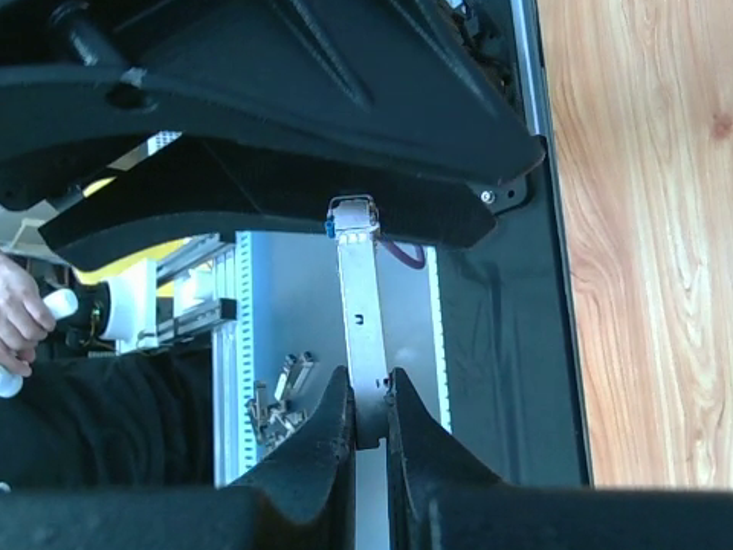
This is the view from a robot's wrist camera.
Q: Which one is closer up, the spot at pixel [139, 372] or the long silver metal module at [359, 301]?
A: long silver metal module at [359, 301]
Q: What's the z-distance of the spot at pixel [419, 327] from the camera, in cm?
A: 54
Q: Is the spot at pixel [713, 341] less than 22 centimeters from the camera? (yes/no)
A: no
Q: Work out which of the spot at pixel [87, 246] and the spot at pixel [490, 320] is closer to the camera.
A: spot at pixel [87, 246]
